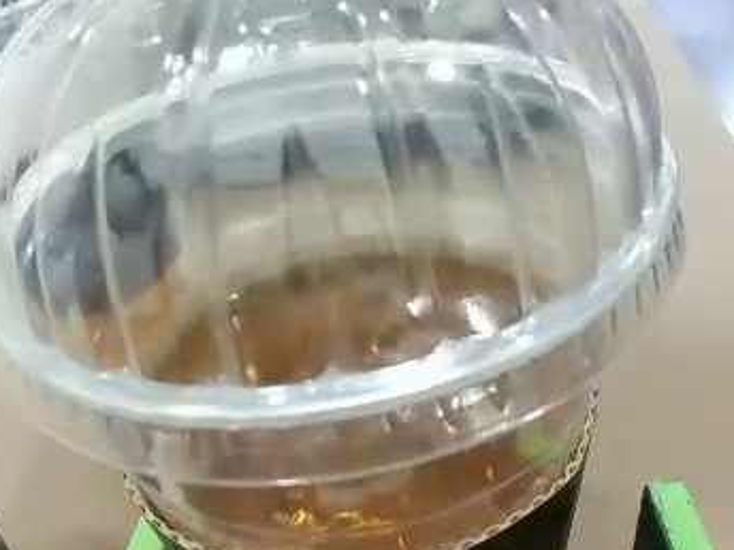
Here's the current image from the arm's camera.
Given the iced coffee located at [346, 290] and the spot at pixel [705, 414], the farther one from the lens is the spot at pixel [705, 414].
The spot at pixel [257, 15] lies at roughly 8.4 cm from the camera.
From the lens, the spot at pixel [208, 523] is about 9.7 cm away.
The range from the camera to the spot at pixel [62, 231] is 8.8 cm.
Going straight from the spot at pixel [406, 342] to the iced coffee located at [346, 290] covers 0.9 cm.
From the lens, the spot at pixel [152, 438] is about 8.3 cm away.
